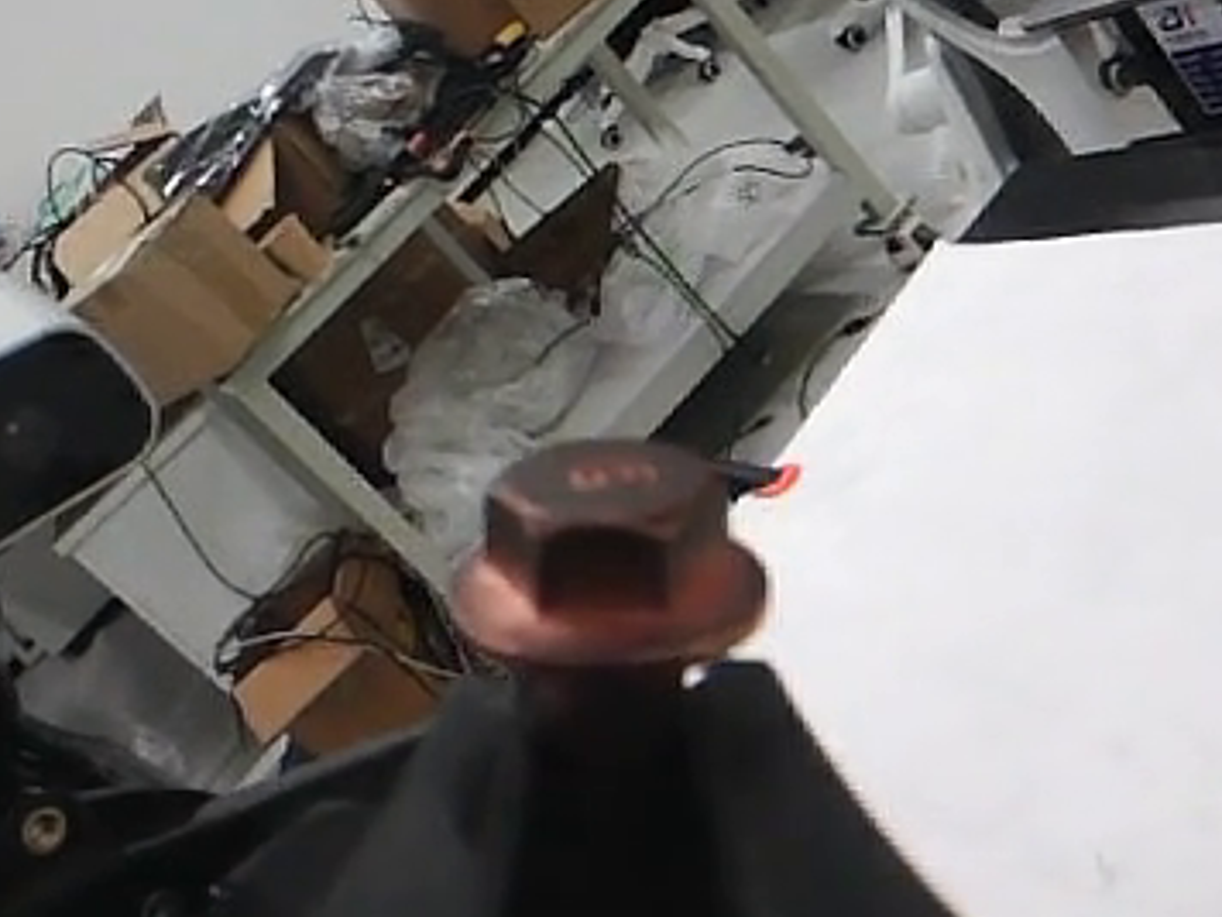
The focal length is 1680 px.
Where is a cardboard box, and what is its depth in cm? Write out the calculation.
Location: (190, 293)
Edges: (134, 242), (239, 356)
Apparent size = √((239 - 134)² + (356 - 242)²) = 155 px
Physical size ≈ 22.6 cm
Distance from the camera = focal length · physical size / apparent size = 1680 · 22.6 / 155 = 245.0 cm
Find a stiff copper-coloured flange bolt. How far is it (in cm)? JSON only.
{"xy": [609, 578], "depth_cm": 10.1}
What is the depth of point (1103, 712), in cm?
54.1
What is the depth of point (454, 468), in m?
2.690
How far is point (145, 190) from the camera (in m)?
3.108
